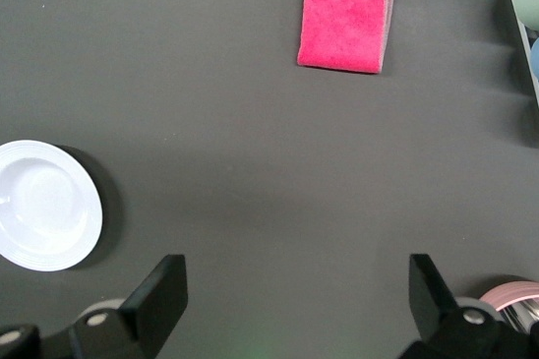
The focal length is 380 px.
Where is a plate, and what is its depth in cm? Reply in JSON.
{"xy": [49, 203], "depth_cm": 63.0}
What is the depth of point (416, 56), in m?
0.546
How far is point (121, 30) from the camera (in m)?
0.579
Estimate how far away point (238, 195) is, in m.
0.606
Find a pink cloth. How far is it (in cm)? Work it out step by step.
Pixel: (346, 16)
Endpoints: (303, 21), (387, 31)
Size in pixels = sqrt((387 - 303)**2 + (31 - 21)**2) = 85 px
True size ~ 11.8 cm
Distance = focal length * true size / size in pixels = 380 * 11.8 / 85 = 52.8 cm
